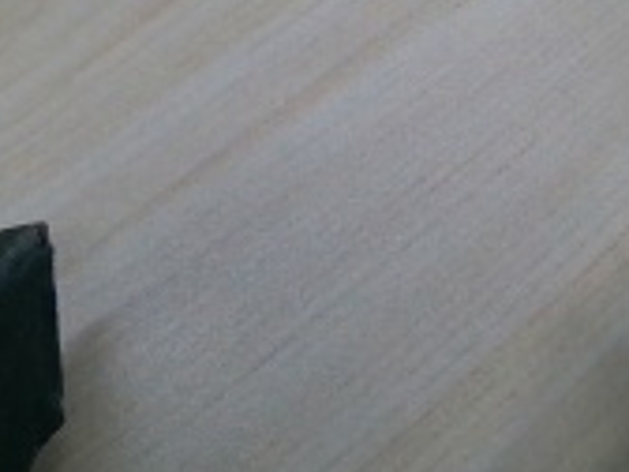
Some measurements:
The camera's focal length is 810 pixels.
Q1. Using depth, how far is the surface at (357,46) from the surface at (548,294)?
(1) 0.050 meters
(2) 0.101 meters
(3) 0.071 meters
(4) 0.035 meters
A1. 1

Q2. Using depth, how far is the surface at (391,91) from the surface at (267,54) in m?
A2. 0.021 meters.

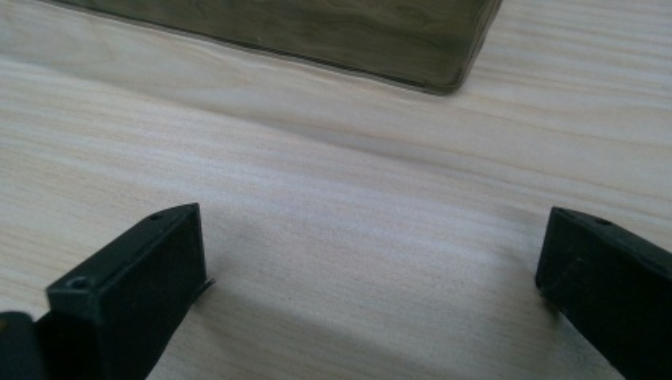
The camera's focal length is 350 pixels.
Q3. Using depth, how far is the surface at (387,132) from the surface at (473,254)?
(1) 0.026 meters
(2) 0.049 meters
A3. 2

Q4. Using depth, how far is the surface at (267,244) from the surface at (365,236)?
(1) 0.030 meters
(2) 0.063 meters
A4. 1

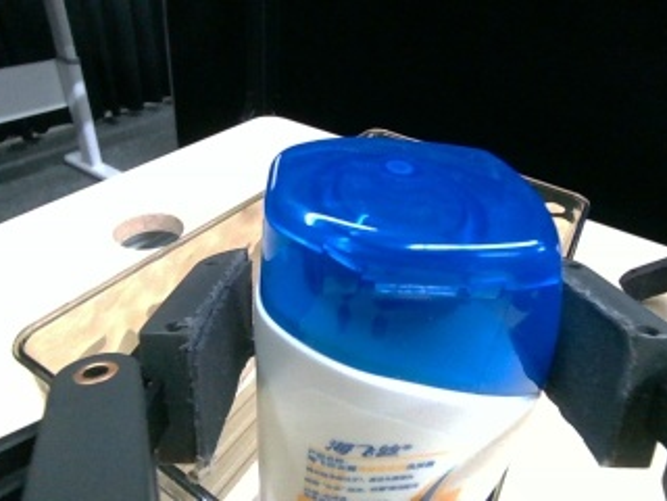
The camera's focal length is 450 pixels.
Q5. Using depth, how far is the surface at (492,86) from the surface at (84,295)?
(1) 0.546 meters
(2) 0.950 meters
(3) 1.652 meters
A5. 2

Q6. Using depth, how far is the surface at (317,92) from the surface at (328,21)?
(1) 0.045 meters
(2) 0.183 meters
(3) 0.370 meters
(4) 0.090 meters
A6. 2

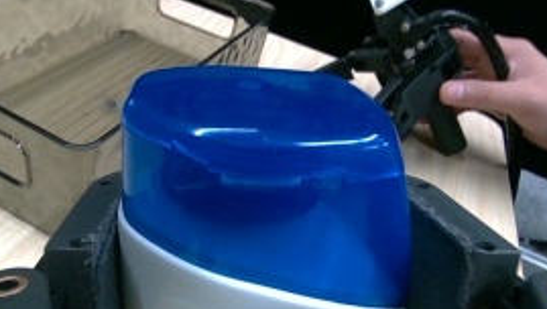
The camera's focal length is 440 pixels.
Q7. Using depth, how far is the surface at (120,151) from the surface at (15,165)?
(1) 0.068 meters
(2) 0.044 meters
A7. 1

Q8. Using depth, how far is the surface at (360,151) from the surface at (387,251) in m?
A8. 0.019 meters.

